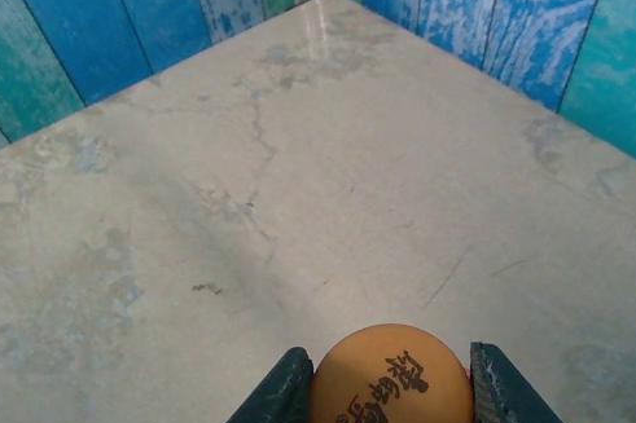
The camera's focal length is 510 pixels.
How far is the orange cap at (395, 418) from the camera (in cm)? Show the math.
Real size ~ 2.7 cm
Edges: (311, 418), (472, 418)
Size in the image = 472 - 311 = 161 px
Depth = focal length * real size / size in the image = 510 * 2.7 / 161 = 8.6 cm
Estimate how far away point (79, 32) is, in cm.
51.0
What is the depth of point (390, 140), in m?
0.46
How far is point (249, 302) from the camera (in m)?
0.36
